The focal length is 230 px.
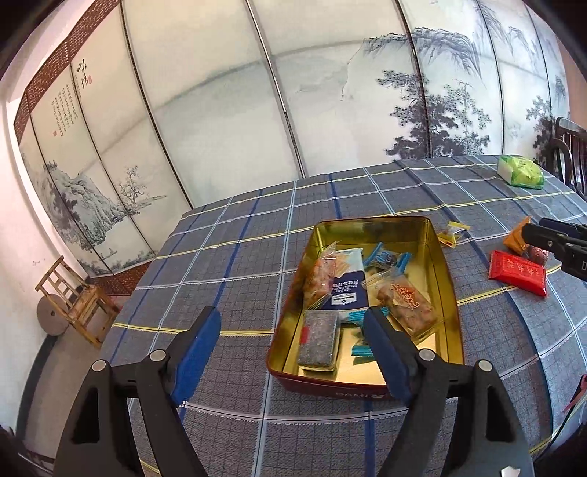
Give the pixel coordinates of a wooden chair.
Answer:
(77,297)

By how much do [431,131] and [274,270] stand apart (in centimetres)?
76.6

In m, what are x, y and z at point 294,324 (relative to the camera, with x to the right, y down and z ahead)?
(0.003, 0.085, 0.248)

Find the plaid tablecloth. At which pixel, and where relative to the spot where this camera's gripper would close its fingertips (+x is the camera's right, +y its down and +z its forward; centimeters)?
(228, 264), offset (-11.9, -0.7, 27.9)

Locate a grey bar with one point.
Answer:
[318,339]

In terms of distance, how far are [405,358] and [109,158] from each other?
1.316m

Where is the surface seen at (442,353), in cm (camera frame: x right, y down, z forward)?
(15.6, 10.7, 17.7)

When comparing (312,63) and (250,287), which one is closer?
(250,287)

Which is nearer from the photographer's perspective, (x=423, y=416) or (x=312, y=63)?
(x=423, y=416)

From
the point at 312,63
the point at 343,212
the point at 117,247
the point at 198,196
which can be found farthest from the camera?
the point at 117,247

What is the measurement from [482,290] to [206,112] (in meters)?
0.898

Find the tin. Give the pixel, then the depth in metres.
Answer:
(445, 293), 0.207 metres

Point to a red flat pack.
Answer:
(517, 272)

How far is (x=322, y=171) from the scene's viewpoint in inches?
31.08

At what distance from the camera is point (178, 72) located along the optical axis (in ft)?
1.810

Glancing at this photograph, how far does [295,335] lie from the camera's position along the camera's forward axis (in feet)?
0.807

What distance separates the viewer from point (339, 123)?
2.208 feet

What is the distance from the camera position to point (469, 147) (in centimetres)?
64.9

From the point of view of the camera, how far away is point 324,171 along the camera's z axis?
2.588 ft

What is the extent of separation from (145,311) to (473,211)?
2.208 ft

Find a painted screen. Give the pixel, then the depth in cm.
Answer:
[220, 110], 65.8 cm

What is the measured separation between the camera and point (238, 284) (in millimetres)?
360

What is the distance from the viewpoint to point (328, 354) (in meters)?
0.196
